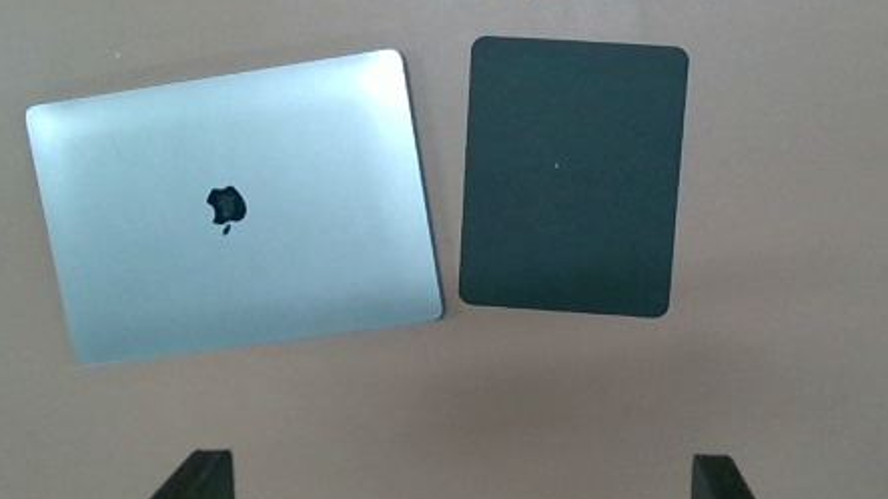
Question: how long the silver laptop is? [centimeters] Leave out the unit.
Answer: 30.2

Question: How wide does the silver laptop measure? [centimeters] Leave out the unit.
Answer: 20.7

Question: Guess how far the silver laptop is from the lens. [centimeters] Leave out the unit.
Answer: 59.7

